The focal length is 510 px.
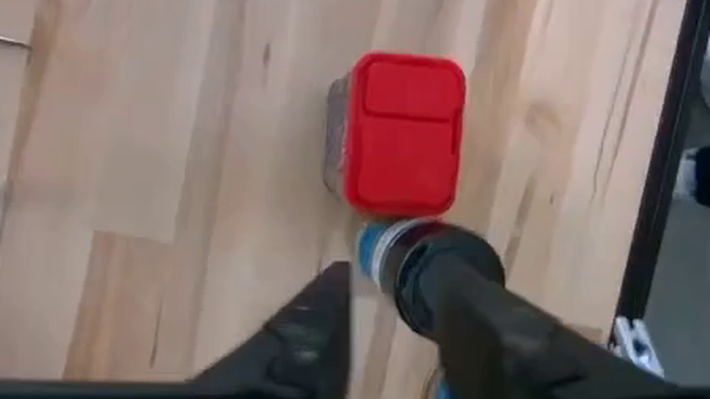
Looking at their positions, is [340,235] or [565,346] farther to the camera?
[340,235]

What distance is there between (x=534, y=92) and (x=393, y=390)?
19.5 cm

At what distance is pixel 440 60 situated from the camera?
20.8cm

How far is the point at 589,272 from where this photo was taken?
1.054 ft

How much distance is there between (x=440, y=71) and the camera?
0.208 meters

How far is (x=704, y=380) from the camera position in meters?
1.210

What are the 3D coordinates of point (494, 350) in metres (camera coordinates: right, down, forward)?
(0.019, 0.021, 0.071)

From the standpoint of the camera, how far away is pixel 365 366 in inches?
11.84

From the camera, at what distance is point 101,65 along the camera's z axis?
0.258 m

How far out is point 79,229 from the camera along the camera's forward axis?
0.867 feet

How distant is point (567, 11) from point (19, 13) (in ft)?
0.980

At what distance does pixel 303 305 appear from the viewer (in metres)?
0.081

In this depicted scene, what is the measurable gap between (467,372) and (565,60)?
26.9 centimetres

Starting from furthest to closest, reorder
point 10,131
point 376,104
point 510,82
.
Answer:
point 510,82
point 10,131
point 376,104

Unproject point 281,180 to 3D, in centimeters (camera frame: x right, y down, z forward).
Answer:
(-4.1, -1.1, 28.1)

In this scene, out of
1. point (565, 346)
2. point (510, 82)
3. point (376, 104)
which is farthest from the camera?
point (510, 82)

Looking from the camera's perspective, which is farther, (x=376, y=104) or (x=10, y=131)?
(x=10, y=131)

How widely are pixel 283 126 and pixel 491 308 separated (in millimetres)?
215

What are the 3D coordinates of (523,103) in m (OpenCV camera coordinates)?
(0.098, -0.057, 0.302)

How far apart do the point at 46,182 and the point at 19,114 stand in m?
0.037

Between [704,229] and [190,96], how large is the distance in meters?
1.249

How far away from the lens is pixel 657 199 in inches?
12.76

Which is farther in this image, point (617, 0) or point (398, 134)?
point (617, 0)
